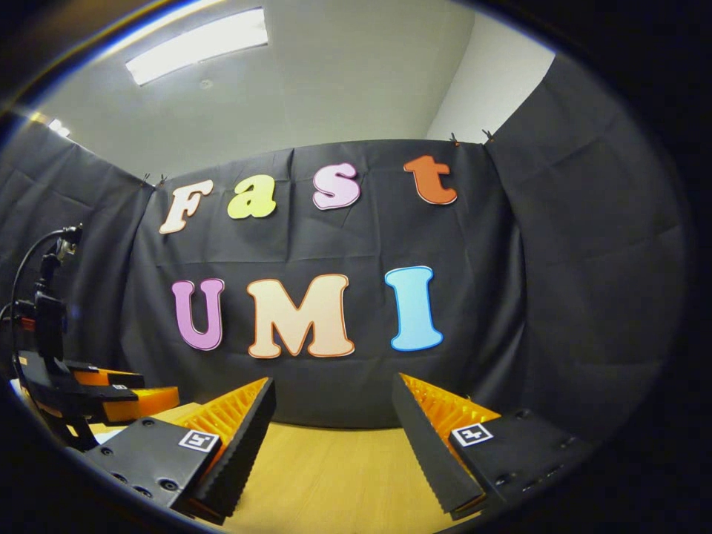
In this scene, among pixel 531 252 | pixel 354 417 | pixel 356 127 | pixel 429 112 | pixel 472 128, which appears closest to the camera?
pixel 354 417

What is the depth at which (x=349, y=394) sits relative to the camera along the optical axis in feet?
2.180

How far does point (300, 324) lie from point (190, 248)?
2.002ft

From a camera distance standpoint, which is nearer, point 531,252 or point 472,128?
point 531,252

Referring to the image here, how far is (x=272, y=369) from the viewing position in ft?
2.256

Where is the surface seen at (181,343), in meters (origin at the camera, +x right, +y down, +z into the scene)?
(-0.677, 0.338, 0.702)

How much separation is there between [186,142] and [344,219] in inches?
104.81

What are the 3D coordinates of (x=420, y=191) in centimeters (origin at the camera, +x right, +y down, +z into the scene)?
(26.8, -34.4, 89.9)

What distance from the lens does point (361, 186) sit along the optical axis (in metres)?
0.923

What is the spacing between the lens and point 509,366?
0.685m

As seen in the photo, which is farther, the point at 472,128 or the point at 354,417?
the point at 472,128

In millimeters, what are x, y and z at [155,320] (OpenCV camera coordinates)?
(-853, 260, 725)

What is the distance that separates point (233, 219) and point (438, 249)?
2.683 ft

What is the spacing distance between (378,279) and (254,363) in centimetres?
53.1

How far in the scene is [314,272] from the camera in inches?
31.26

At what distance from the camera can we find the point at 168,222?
2.929 feet

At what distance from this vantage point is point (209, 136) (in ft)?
6.416

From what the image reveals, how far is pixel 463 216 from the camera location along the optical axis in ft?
2.811

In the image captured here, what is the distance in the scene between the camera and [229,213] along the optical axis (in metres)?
0.887

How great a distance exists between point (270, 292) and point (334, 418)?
547 mm

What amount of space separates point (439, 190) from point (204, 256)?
100.6 cm

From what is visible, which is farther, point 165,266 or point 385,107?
point 385,107

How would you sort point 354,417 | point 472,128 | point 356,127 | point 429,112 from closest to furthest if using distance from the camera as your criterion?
point 354,417 → point 472,128 → point 429,112 → point 356,127
